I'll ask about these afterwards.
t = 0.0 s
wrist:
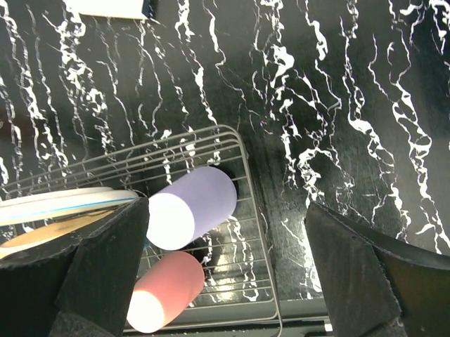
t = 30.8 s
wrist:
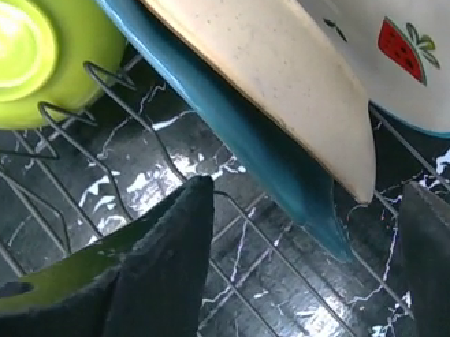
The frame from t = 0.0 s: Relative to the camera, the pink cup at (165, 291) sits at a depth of 0.328 m.
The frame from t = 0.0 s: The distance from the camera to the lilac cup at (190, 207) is 0.271 m.
